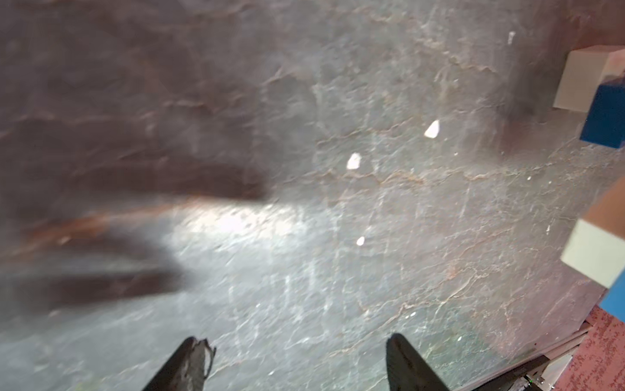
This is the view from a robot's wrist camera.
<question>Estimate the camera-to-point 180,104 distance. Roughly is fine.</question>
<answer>Around 0.09 m.</answer>
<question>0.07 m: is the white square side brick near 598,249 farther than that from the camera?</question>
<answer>Yes</answer>
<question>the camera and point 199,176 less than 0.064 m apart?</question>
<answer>No</answer>
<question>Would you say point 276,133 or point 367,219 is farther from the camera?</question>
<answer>The farther one is point 367,219.</answer>
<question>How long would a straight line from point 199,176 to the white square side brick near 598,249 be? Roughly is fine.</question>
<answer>About 0.16 m.</answer>
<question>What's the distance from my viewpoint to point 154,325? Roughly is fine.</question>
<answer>About 0.11 m from the camera.</answer>
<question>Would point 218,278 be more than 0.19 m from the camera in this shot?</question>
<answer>No</answer>
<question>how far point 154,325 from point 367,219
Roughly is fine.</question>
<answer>~0.10 m</answer>
